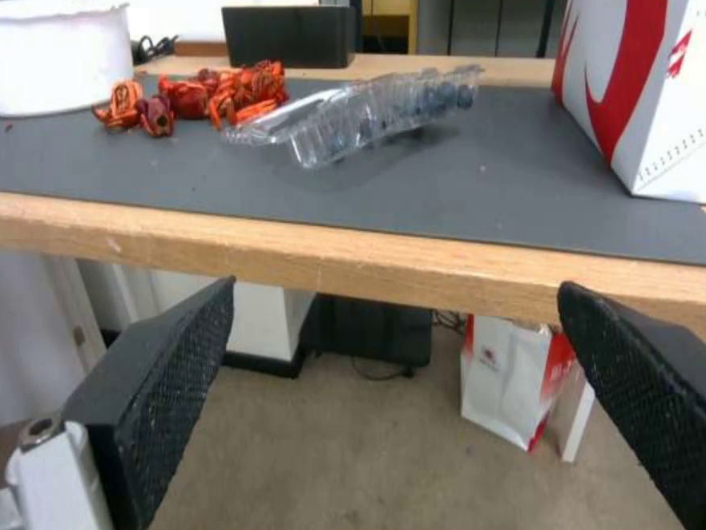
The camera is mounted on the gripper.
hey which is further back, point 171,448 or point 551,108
Point 551,108
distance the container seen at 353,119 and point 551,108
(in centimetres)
27.9 centimeters
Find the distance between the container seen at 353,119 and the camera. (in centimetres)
36.8 centimeters
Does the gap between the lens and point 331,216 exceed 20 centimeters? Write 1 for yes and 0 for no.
1
